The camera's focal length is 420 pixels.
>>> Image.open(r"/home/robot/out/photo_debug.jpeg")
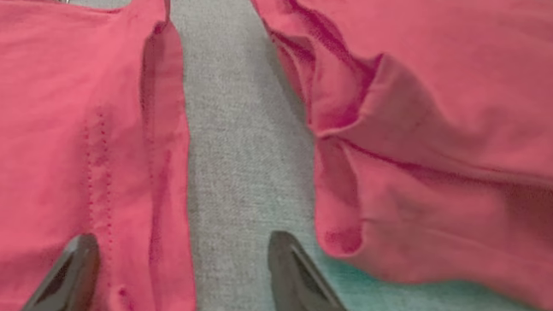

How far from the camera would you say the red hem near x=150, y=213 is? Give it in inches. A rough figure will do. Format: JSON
{"value_in": 4}
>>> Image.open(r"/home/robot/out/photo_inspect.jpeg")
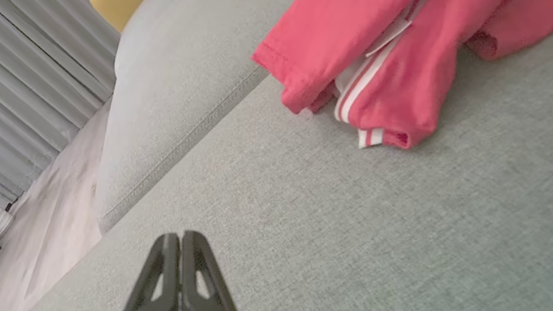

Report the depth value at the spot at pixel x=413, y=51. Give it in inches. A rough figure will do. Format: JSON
{"value_in": 9}
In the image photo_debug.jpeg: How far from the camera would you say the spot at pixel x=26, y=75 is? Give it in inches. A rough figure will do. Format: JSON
{"value_in": 5}
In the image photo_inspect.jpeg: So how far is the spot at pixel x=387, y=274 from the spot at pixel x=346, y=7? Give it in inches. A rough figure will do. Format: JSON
{"value_in": 6}
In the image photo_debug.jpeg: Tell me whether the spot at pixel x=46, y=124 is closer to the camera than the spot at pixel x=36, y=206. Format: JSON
{"value": false}
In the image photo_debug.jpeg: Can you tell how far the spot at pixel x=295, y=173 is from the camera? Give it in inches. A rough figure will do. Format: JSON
{"value_in": 5}
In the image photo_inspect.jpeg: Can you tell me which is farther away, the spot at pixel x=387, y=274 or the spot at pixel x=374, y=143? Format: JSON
{"value": "spot at pixel x=374, y=143"}
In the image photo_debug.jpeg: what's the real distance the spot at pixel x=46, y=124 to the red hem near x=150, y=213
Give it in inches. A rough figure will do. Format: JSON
{"value_in": 2}
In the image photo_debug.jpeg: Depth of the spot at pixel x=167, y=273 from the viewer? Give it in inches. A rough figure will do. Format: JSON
{"value_in": 4}
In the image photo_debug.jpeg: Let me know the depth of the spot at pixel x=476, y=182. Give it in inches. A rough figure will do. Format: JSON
{"value_in": 5}
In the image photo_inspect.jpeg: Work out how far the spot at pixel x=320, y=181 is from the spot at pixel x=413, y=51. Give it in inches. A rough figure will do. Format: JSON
{"value_in": 3}
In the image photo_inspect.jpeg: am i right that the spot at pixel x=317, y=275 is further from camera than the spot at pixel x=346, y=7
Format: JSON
{"value": false}
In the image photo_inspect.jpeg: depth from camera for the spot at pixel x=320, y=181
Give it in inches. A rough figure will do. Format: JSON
{"value_in": 10}
